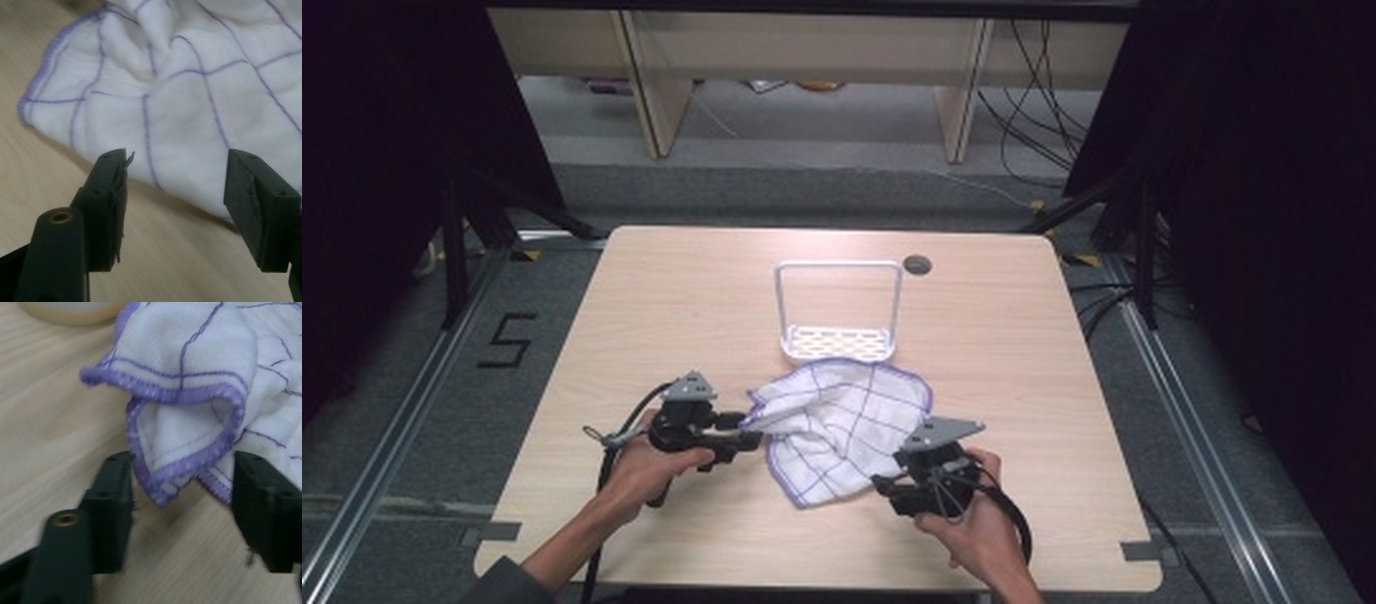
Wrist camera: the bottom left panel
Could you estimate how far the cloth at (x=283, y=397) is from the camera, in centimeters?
Approx. 15.5 cm.
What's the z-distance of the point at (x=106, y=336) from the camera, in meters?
Approx. 0.175 m.
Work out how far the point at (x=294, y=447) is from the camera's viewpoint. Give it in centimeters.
Approx. 15.0 cm.
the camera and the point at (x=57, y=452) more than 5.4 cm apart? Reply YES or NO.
YES.
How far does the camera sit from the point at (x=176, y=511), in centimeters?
Approx. 12.2 cm.
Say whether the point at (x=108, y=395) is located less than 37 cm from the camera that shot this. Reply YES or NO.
YES.
